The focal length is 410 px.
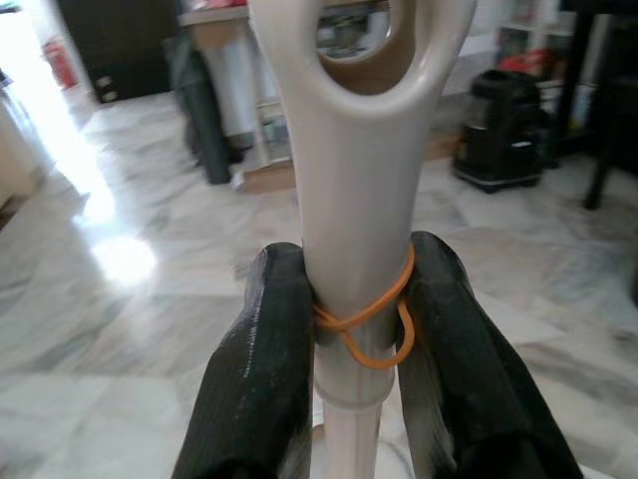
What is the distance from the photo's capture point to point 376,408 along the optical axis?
121 millimetres

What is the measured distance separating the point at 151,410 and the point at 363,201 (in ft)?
3.44

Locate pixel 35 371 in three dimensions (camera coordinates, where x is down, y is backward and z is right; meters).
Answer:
(0.351, -1.074, -0.762)

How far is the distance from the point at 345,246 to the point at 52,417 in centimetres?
117.1

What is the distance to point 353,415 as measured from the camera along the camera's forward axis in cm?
11.3

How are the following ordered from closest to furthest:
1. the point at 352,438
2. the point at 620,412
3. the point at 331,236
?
the point at 331,236, the point at 352,438, the point at 620,412

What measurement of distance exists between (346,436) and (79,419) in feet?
3.49

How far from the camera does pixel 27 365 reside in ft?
3.59

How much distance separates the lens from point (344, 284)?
0.244 feet

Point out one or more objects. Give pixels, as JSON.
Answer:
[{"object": "cream broom handle", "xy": [357, 169]}, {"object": "orange rubber band", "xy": [380, 303]}]

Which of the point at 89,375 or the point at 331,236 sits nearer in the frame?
the point at 331,236

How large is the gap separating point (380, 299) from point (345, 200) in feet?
0.07

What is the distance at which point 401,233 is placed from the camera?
7.8 centimetres

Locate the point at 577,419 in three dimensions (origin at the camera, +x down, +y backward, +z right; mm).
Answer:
(375, -847, 526)

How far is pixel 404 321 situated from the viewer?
0.07 m

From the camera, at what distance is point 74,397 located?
0.99 m

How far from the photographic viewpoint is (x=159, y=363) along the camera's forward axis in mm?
1052

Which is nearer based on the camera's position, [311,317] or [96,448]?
[311,317]
